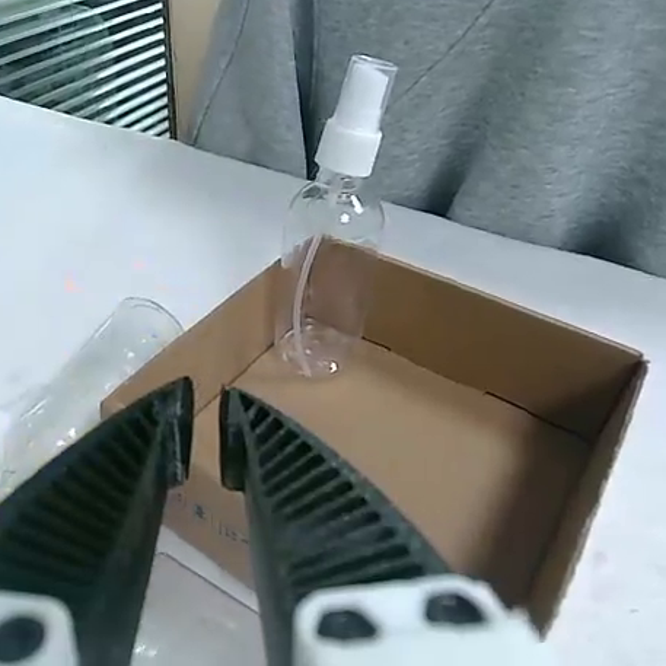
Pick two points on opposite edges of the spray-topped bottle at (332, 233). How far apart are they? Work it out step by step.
Real size ≈ 15.6 cm
Endpoints: (305, 375), (367, 56)
Size in pixels = √((367 − 305)² + (375 − 56)²) = 325 px
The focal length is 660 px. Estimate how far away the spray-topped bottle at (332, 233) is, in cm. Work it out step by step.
Distance = focal length × real size ÷ size in pixels = 660 × 15.6 ÷ 325 = 31.7 cm
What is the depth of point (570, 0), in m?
0.390
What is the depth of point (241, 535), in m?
0.239
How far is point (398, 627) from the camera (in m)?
0.074
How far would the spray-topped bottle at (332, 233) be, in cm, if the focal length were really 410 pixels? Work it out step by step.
Distance = focal length × real size ÷ size in pixels = 410 × 15.6 ÷ 325 = 19.7 cm
